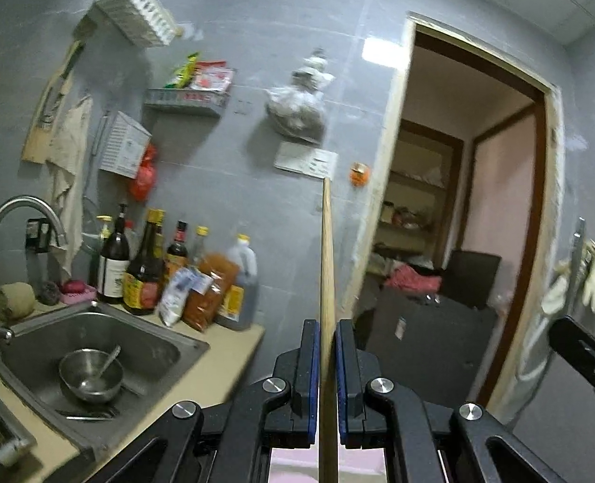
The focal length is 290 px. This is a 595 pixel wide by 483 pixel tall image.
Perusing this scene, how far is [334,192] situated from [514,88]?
103.8 cm

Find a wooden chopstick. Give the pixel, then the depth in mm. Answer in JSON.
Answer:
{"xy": [328, 276], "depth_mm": 147}

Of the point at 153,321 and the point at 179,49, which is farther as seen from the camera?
the point at 179,49

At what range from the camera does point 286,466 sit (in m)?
0.183

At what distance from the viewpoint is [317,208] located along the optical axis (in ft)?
2.736

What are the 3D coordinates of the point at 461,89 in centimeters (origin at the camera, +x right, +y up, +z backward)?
(118.5, 116.2, -169.9)

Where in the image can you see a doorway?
(469, 243)

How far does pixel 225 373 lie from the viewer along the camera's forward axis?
514 mm

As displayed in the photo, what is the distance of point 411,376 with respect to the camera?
3.925 feet

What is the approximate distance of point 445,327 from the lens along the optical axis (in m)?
1.185

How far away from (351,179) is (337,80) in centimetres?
33.8

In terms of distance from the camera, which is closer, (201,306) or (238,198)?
(201,306)

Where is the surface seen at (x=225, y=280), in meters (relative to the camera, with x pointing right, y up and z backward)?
(-0.187, -0.099, -0.734)

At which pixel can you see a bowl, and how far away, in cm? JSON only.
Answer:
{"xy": [91, 373], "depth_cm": 51.1}

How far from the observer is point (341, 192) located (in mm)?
832

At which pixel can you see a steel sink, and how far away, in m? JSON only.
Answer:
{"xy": [143, 351], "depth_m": 0.586}

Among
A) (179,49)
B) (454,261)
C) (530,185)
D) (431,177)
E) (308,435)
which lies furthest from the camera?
(431,177)

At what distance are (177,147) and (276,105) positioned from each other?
358 millimetres

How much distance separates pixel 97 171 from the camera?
647mm

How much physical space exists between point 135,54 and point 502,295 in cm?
178.8

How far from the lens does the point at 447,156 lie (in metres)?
2.045
